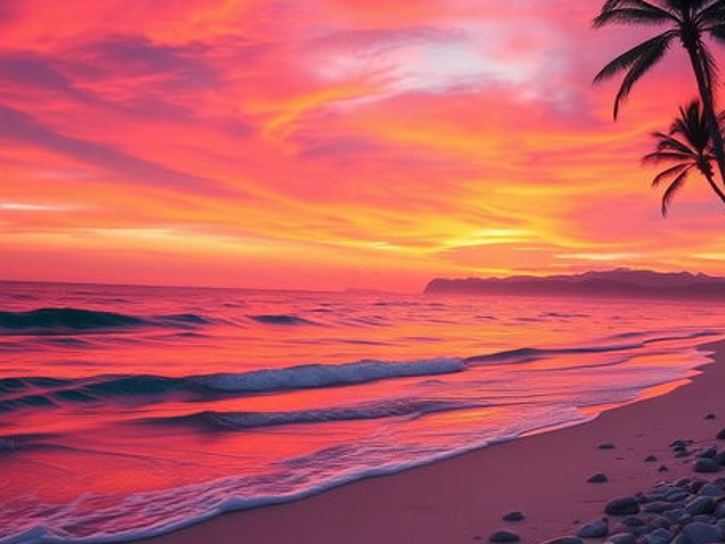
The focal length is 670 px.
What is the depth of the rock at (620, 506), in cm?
409.0
